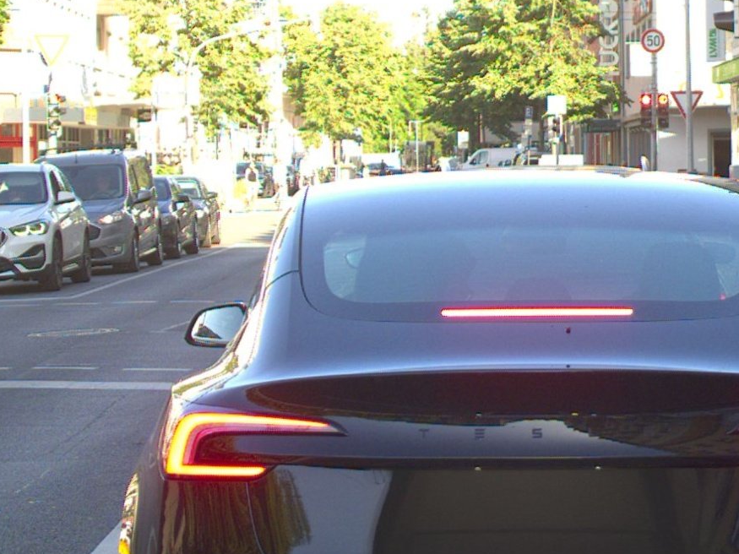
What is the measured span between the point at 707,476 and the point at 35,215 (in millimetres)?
29651

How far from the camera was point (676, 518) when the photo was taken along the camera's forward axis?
558 cm

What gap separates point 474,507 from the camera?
5.78 metres

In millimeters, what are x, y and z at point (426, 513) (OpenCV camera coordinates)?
(113, 464, 5725)

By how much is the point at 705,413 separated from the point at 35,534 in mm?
6352

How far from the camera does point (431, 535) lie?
5.78 meters

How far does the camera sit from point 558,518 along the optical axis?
5747mm

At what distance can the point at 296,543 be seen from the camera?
18.7 feet

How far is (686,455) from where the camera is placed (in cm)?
572

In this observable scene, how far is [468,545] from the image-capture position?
5.75m

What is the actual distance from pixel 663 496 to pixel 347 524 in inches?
25.0

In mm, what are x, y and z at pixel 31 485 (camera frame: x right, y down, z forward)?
(-1540, 942, 13360)

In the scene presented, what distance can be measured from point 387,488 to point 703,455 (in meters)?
0.64

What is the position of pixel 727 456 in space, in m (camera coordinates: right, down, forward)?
(0.71, 0.35, 5.68)

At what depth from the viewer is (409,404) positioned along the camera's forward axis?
225 inches

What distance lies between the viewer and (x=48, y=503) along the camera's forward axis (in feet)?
42.2
